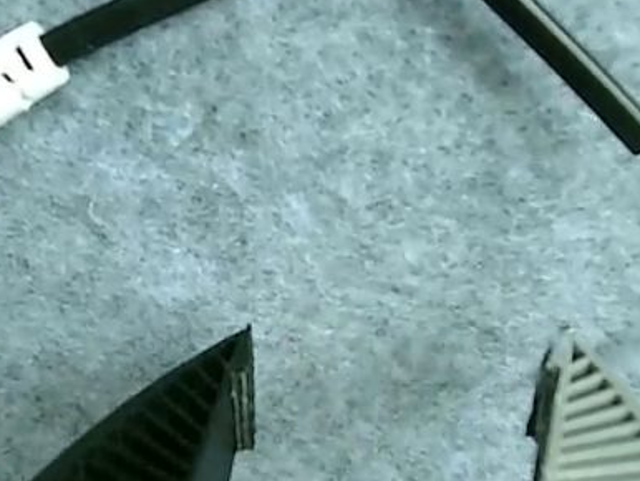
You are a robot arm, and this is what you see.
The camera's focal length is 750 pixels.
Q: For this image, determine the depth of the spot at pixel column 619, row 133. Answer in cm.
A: About 10.3 cm.
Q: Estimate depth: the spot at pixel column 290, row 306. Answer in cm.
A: About 13.4 cm.
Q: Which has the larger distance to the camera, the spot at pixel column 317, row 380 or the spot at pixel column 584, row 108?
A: The spot at pixel column 317, row 380.
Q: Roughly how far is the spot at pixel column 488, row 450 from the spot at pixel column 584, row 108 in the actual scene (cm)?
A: About 7.4 cm.
